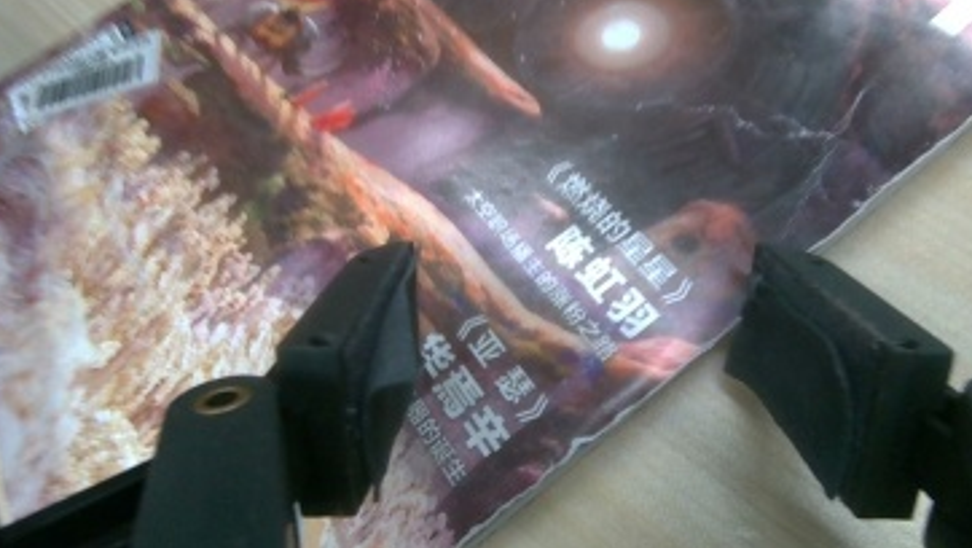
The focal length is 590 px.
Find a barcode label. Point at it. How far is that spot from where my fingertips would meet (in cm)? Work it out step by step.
Where the fingertips would meet: pixel (574, 275), depth ~ 11.2 cm
Barcode label: pixel (103, 71), depth ~ 16.2 cm
Forward = object depth - fingertip depth = 16.2 - 11.2 = 5.0 cm
Right of the fingertips ~ -12.8 cm
Down from the fingertips ~ -5.4 cm
Distance = sqrt(forward**2 + right**2 + down**2) = sqrt(5.0**2 + (-12.8)**2 + (-5.4)**2) = 14.8 cm
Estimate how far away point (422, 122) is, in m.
0.134
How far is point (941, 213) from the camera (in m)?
0.113
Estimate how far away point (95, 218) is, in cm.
14.1
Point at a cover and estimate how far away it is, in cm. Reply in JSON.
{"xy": [581, 100], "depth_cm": 12.1}
